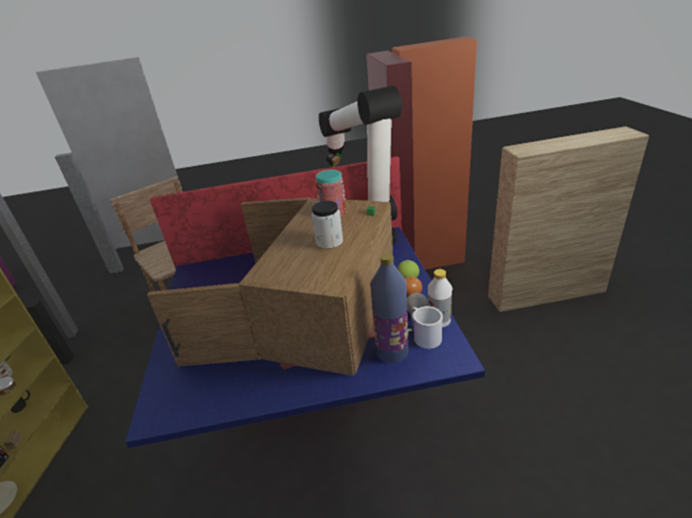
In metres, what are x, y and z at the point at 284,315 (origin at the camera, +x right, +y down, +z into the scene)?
(-0.156, 0.142, 1.088)

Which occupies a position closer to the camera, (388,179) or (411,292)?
(411,292)

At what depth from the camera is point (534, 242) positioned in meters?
2.406

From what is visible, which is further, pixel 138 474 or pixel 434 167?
pixel 434 167

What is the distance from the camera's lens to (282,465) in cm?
194.8

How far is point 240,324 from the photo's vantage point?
1.139 m

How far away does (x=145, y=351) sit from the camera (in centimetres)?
264.7

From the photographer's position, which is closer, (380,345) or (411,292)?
(380,345)

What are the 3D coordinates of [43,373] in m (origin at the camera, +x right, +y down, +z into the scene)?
(-1.554, 0.588, 2.182)

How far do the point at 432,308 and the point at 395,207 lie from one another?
503 millimetres

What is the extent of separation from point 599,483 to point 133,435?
1750 millimetres

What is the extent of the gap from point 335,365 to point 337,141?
3.339 ft

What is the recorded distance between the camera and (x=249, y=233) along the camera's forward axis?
5.059ft

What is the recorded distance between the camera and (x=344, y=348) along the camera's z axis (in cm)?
108.9

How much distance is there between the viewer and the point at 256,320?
3.709 ft

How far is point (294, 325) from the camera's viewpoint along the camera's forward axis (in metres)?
1.096

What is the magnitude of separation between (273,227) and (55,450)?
1685 mm

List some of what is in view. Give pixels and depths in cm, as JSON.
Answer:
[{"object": "jar", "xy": [327, 225], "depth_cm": 112.8}, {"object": "bottle", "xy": [441, 295], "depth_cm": 119.4}, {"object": "ball", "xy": [416, 301], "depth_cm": 126.8}]
